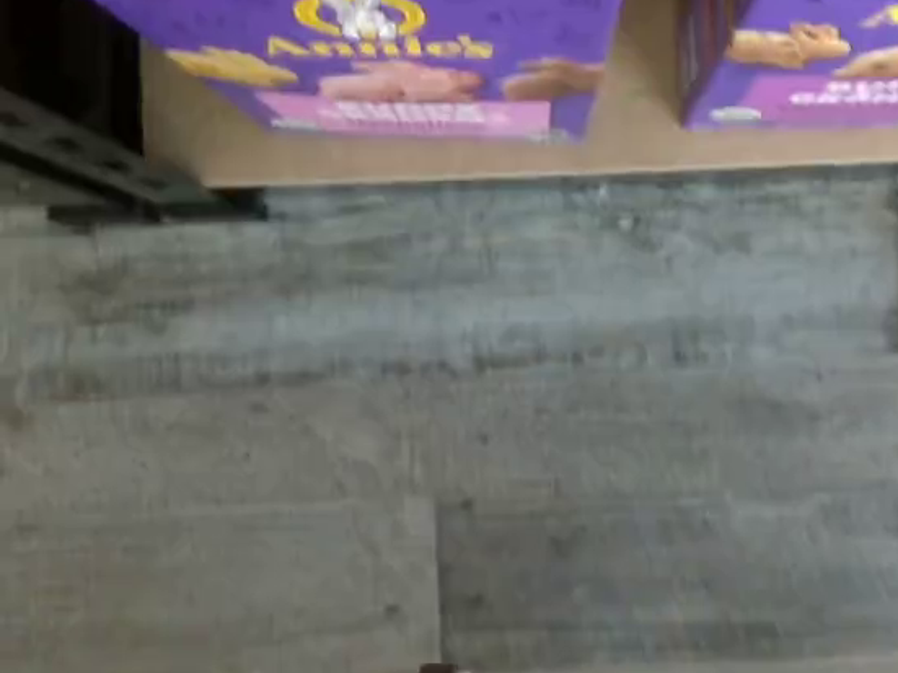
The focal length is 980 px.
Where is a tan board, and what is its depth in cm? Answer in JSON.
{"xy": [193, 129], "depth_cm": 43.0}
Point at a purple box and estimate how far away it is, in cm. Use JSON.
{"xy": [396, 15], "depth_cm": 26.0}
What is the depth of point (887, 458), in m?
0.48
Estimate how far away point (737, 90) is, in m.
0.37
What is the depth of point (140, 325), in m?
0.50
